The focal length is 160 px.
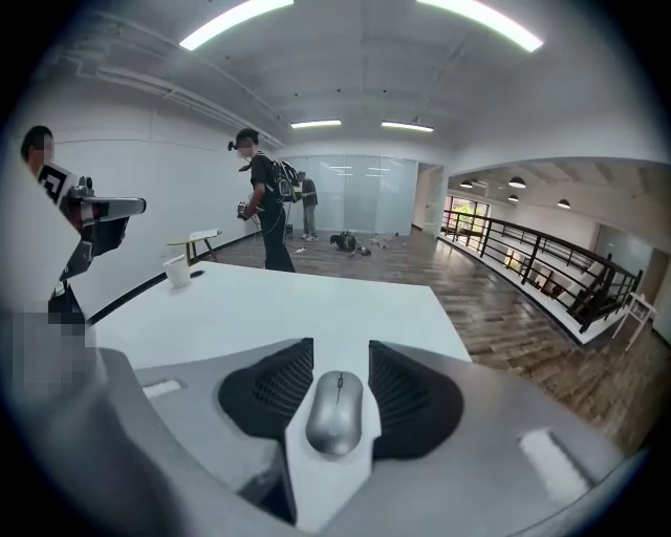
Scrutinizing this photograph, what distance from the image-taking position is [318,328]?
10.61 inches

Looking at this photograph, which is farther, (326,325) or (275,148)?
(275,148)

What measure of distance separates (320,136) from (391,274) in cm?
430.7

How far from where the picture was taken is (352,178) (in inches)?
163.94

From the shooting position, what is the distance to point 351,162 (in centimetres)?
397.0

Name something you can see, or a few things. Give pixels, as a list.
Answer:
- silver oval computer mouse (333, 412)

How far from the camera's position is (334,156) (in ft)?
12.966

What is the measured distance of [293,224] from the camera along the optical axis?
4674 mm

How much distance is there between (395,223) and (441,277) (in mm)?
2874

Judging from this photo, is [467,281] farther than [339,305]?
Yes

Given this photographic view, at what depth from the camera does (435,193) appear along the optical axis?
425.8 cm

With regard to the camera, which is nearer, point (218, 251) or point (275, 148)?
point (218, 251)

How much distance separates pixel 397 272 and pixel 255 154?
2.198 metres

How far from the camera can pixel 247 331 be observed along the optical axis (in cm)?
24.5

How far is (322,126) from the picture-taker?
3.570 meters

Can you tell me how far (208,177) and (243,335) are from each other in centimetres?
354.1

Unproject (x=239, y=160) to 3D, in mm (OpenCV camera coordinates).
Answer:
(-2346, -2468, 2875)

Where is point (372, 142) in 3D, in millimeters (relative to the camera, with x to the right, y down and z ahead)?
(863, -3460, 3643)
